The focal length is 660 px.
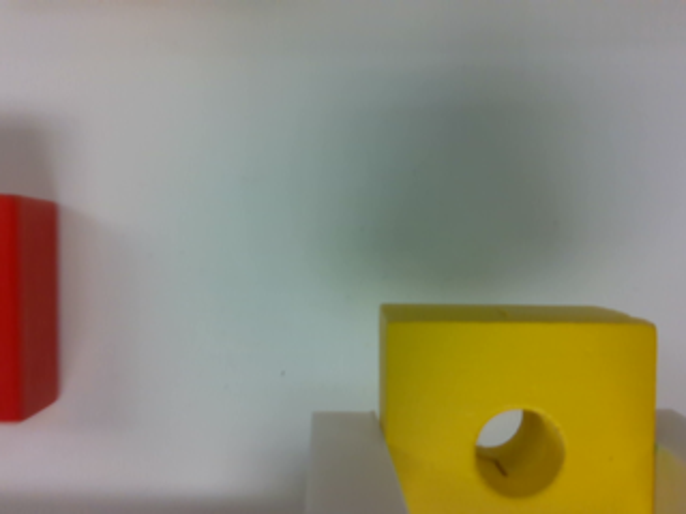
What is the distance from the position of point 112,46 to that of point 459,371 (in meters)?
0.125

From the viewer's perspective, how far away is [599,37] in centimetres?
17.5

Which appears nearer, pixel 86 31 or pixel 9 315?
pixel 9 315

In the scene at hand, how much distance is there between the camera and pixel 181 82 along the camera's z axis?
172mm

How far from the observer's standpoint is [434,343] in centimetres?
10.6

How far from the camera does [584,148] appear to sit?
17.5 cm

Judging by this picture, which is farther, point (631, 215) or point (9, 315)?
point (631, 215)

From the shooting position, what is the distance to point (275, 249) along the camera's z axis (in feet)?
0.569

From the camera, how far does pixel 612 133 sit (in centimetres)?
17.5

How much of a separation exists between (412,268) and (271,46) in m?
0.069

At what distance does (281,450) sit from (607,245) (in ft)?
0.336

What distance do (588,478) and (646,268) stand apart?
0.086 m

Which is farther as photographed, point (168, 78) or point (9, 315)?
point (168, 78)

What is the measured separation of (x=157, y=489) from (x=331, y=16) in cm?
13.2

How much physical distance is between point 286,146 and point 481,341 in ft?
0.288

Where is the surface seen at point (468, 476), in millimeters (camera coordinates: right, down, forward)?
(20, 36, 108)

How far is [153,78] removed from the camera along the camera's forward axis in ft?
0.562

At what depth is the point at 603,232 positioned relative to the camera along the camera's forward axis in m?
0.176

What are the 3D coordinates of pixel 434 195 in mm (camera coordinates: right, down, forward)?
(24, -16, 174)

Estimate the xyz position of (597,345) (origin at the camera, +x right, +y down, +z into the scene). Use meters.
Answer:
(0.041, 0.015, 0.107)

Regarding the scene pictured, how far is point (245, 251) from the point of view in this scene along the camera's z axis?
0.568 feet
